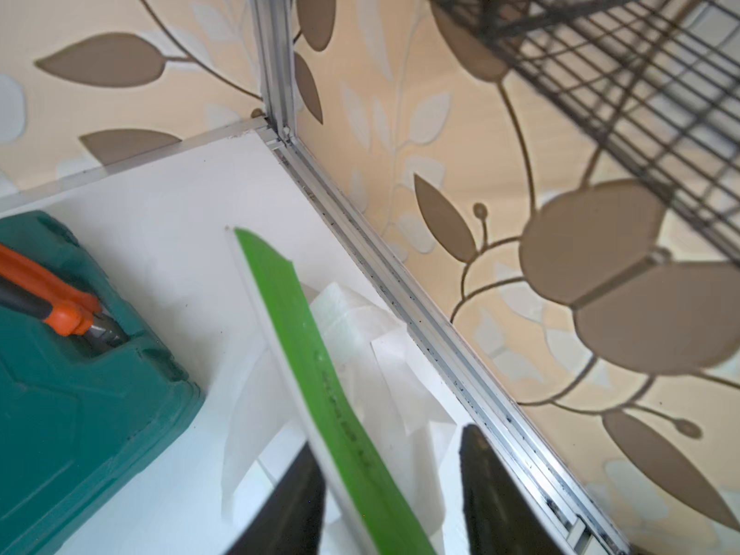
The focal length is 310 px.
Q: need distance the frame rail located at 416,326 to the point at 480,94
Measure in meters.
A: 0.267 m
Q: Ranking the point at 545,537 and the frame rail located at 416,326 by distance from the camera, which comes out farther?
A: the frame rail located at 416,326
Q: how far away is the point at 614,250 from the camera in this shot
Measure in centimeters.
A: 20.3 cm
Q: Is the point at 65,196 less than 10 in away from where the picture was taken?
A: nope
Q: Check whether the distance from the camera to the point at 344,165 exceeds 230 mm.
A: yep
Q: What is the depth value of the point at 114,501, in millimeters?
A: 272 mm
